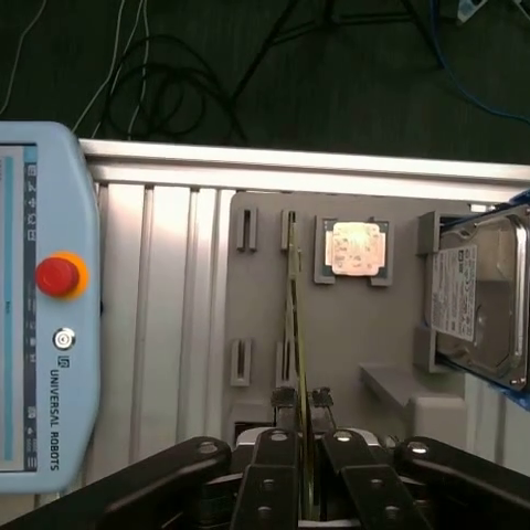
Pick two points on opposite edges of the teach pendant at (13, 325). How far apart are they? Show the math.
True size ≈ 29.2 cm
Opposite edges: (13, 123), (13, 493)
Size in the image = 493 − 123 = 370 px
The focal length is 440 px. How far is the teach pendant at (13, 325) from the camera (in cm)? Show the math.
Depth = focal length × true size / size in the image = 440 × 29.2 / 370 = 34.7 cm
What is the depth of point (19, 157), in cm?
34.4
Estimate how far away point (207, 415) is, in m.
0.373
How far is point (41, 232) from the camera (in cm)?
34.0
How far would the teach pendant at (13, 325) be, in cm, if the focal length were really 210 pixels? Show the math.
Depth = focal length × true size / size in the image = 210 × 29.2 / 370 = 16.6 cm
